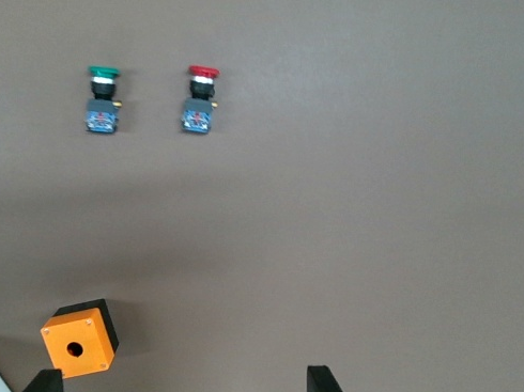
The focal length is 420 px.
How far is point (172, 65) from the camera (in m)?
0.518
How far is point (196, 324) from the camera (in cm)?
60.2
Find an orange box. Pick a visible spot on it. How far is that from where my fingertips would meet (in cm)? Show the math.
Where the fingertips would meet: pixel (185, 374), depth ≈ 16.4 cm
Orange box: pixel (80, 340), depth ≈ 53.9 cm
Forward = object depth − fingertip depth = 53.9 − 16.4 = 37.5 cm
Right of the fingertips ≈ -16.2 cm
Down from the fingertips ≈ 9.3 cm
Straight-line distance = √(forward² + right² + down²) = √(37.5² + (-16.2)² + 9.3²) = 41.9 cm
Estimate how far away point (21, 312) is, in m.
0.599
